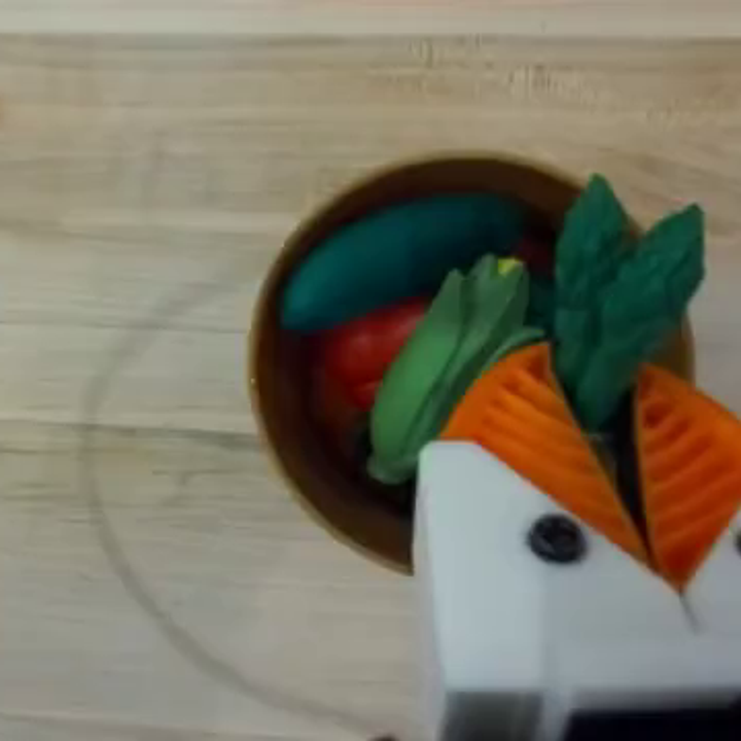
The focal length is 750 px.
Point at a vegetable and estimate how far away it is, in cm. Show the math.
Position in the image: (383, 260)
Edges: (284, 292), (522, 213)
Span in pixels = √((522 - 284)² + (292 - 213)²) = 251 px
Real span ≈ 9.2 cm
Distance from the camera = focal length · real span / span in pixels = 750 · 9.2 / 251 = 27.5 cm
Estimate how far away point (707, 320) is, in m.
0.344
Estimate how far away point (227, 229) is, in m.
0.373
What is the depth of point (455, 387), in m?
0.253
